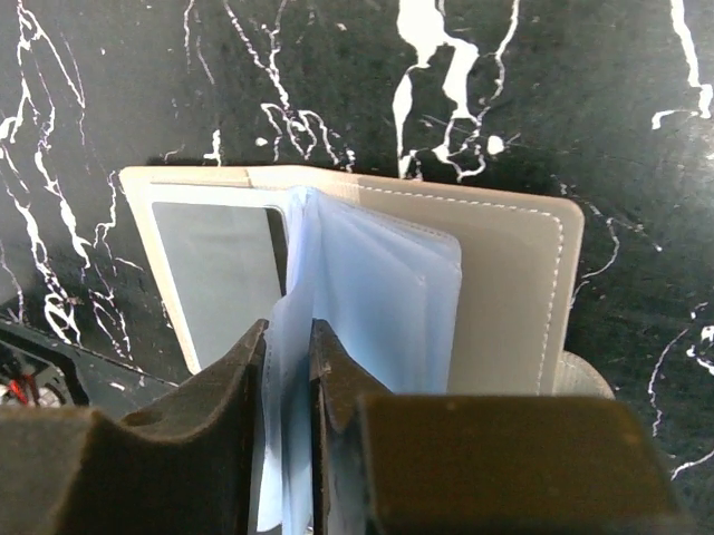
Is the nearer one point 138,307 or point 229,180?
point 229,180

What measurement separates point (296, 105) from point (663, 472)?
0.133 meters

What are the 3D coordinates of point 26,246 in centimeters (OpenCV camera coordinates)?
(-17.6, -1.1, 24.1)

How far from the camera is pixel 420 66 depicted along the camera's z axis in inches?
4.98

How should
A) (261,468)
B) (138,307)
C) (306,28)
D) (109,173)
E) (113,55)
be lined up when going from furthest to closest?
(138,307)
(109,173)
(113,55)
(306,28)
(261,468)

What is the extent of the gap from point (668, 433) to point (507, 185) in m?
0.090

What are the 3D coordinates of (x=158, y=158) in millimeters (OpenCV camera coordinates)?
(-74, -41, 176)

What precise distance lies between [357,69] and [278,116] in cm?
3.0

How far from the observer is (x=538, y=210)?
0.132 metres

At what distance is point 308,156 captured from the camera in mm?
151

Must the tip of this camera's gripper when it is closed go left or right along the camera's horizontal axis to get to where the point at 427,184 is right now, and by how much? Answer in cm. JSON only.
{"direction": "right", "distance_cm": 4.1}

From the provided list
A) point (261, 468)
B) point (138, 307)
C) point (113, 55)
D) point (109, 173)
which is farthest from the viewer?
point (138, 307)

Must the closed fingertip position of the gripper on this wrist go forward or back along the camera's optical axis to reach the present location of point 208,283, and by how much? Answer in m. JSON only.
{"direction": "forward", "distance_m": 0.048}

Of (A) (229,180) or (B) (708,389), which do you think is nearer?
(B) (708,389)

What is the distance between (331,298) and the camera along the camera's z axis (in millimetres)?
158

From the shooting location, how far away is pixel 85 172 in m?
0.195

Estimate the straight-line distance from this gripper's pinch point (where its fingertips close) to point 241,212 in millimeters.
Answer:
50

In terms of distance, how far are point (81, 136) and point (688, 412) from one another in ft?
0.752

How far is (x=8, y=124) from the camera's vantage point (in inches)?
7.88

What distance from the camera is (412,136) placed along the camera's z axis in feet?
0.447

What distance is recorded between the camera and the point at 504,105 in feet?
0.406

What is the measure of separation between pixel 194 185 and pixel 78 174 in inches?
2.56

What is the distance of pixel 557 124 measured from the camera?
0.399 feet

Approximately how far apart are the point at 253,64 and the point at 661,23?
0.333 ft

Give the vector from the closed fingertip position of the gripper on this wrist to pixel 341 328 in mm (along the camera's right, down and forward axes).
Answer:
(16, 1, 12)

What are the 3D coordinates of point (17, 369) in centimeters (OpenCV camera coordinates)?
(-23.6, 7.1, 31.3)
